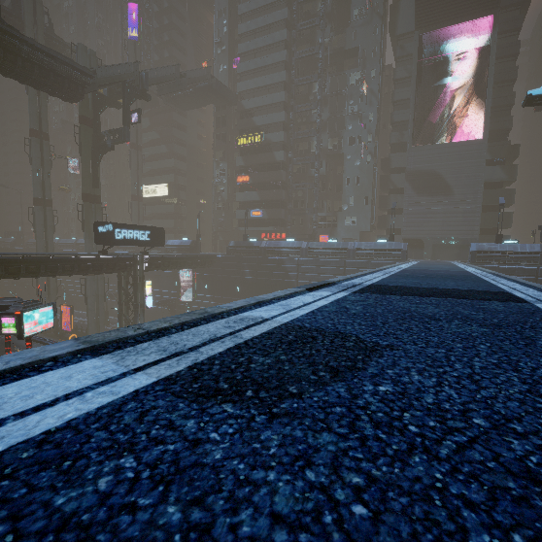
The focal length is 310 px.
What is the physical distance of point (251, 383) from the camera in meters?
1.71

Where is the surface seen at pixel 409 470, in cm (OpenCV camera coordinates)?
(48, 69, 103)

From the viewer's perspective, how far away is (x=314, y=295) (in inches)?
204

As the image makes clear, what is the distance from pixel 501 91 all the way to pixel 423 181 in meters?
14.5

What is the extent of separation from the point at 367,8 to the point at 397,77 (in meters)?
9.63

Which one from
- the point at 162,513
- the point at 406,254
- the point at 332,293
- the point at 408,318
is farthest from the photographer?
the point at 406,254

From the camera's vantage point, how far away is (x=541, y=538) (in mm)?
779

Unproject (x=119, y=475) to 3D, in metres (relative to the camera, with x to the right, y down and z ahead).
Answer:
(-0.49, 0.67, 0.99)

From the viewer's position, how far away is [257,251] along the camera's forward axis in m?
42.6

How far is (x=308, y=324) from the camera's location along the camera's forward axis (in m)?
3.11

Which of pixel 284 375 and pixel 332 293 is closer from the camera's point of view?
pixel 284 375

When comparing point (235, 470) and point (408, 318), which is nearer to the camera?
point (235, 470)

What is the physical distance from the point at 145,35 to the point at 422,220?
217 ft

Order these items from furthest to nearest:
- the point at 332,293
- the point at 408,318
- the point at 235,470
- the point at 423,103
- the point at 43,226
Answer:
the point at 423,103, the point at 43,226, the point at 332,293, the point at 408,318, the point at 235,470

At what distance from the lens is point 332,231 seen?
164 feet

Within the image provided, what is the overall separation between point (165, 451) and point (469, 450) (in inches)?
45.0

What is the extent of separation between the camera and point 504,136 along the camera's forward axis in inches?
1604

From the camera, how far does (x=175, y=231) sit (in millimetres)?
66288

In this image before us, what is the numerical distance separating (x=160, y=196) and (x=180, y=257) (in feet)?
104

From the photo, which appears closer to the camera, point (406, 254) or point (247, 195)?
point (406, 254)

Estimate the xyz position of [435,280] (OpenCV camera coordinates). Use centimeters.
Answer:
(478, 29, 892)

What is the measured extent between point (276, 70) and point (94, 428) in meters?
58.9

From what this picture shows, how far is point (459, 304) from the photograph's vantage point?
4.62 meters
